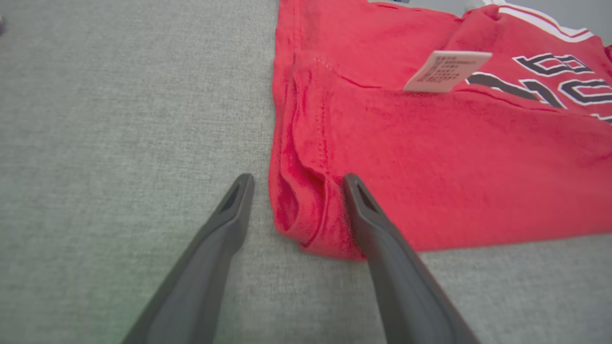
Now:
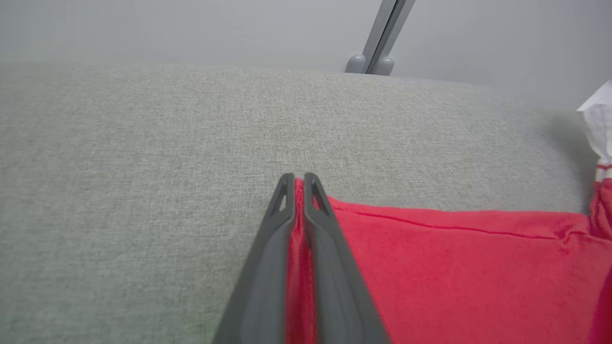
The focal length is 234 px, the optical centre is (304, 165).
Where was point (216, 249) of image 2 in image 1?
[237, 69]
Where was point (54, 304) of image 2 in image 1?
[110, 85]
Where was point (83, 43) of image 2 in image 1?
out of view
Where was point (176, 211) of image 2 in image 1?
[205, 46]
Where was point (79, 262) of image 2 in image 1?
[130, 65]
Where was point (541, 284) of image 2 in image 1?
[515, 128]
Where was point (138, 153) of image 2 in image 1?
[175, 13]
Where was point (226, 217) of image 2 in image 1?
[246, 54]
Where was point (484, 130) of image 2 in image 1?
hidden
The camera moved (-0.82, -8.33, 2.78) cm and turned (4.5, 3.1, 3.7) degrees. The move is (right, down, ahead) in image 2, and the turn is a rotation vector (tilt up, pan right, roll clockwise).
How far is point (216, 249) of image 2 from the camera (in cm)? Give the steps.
In image 1: (237, 69)
Lens distortion: small
Corrected for the turn = (237, 69) rotated by (-4.5, -3.1, -3.7) degrees = (220, 93)
Disparity in y = 93 - 249 = -156 px
Pixels from centre = 93 - 165 = -72 px
Depth = (focal length * move down - pixels from centre * move ahead) / disparity = (234 * (-8.33) - (-72) * 2.78) / (-156) = (-1949.22 - (-200.16)) / (-156) = -1749.06 / (-156) = 11.2 cm
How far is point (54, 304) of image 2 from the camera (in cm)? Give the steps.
In image 1: (110, 85)
Lens distortion: too large to triangulate
Estimated depth: about 8.9 cm
